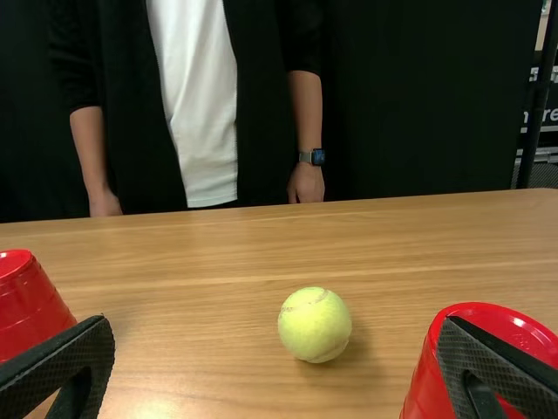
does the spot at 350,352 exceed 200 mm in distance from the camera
yes
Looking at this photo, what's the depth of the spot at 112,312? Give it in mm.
approx. 397 mm
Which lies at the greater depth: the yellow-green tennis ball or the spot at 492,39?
the spot at 492,39
